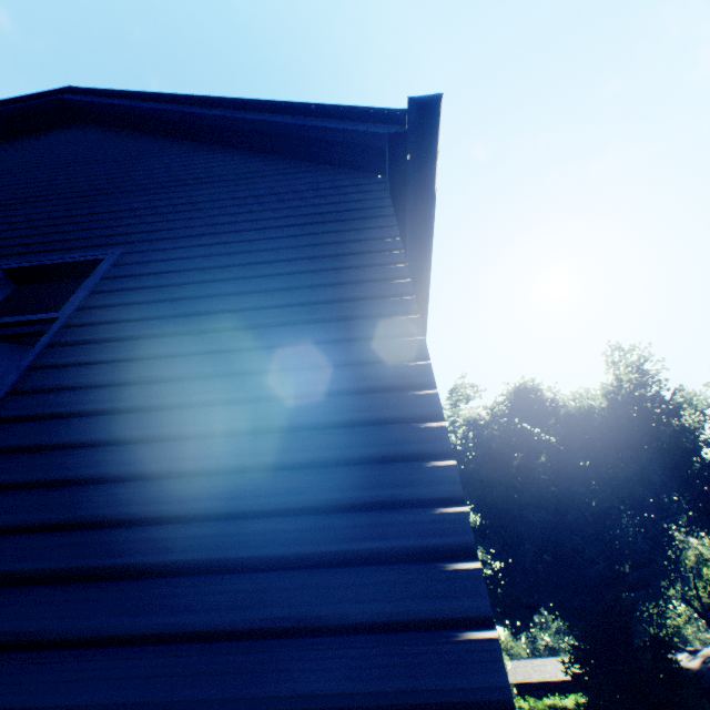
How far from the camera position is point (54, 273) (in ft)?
9.16

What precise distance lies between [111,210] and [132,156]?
1749 mm

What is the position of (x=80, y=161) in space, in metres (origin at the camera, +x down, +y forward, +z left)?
(-2.51, 4.60, 3.56)

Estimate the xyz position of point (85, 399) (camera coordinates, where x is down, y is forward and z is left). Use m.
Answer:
(0.21, 1.69, 1.28)

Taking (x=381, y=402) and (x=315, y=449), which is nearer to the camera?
(x=315, y=449)

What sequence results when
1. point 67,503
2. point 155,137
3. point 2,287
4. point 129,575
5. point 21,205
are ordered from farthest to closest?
point 155,137 > point 21,205 > point 2,287 > point 67,503 > point 129,575

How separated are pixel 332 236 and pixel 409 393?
4.94 feet

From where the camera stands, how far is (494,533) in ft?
108

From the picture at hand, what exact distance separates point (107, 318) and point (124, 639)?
1.72m

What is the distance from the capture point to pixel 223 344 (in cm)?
187

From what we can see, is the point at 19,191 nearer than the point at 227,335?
No

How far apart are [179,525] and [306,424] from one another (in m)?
0.57

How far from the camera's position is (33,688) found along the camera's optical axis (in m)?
0.97

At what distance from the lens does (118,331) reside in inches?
80.0

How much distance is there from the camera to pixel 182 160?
4215mm

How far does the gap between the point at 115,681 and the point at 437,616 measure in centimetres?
89

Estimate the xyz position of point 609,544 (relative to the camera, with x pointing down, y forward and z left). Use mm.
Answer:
(14611, 27422, -19667)

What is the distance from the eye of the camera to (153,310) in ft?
7.04

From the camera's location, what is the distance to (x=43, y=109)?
19.8 feet

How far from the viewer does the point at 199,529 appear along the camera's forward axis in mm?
1219

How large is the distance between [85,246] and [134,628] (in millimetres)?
2874

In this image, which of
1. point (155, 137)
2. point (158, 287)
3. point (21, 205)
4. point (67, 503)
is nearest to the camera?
point (67, 503)

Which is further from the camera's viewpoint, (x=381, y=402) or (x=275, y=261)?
(x=275, y=261)
